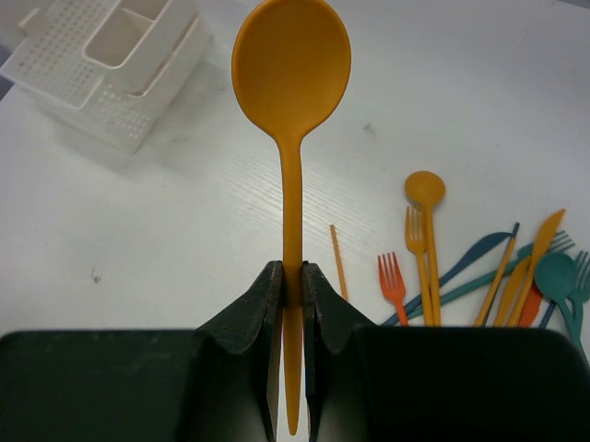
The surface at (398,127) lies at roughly 41 cm from the camera.
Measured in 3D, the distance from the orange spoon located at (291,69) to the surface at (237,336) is 9 cm.
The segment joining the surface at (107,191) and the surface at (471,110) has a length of 44 cm.
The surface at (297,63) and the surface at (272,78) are 1 cm apart.
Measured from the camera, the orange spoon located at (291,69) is 12 cm away.
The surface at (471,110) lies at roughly 41 cm from the camera.
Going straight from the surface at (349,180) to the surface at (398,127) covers 9 cm.
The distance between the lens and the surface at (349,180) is 40 cm.
